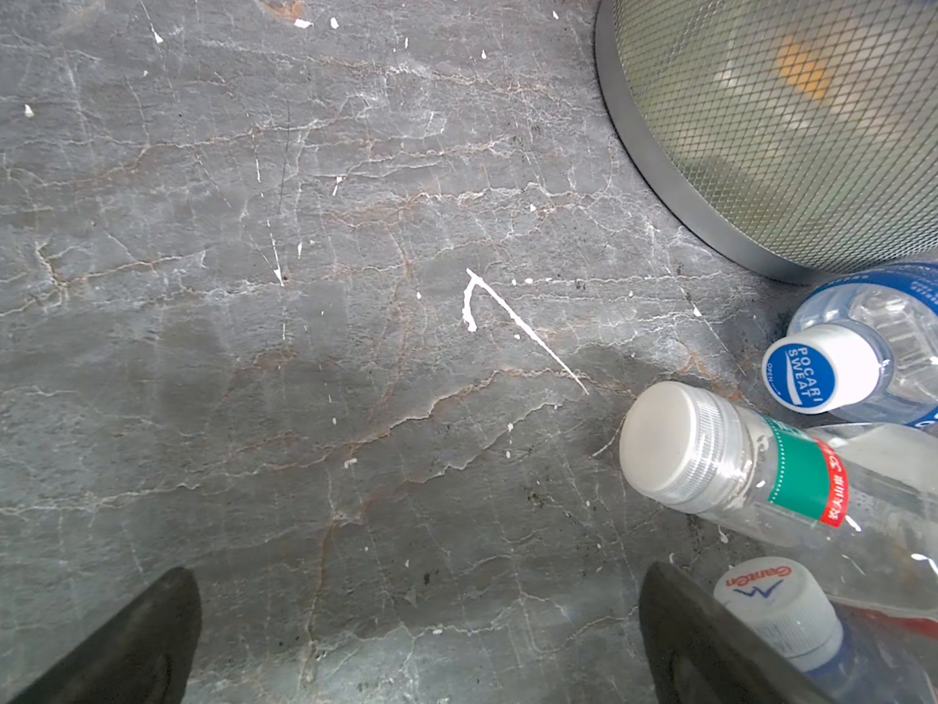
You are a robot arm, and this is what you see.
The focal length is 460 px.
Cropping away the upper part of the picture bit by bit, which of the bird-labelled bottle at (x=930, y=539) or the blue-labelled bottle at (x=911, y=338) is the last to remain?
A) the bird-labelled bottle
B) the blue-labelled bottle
A)
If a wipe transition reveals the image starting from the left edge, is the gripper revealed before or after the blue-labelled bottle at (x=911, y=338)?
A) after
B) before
B)
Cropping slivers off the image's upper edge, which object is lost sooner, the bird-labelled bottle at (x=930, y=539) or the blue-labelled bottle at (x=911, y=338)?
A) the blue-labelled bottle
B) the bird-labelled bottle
A)
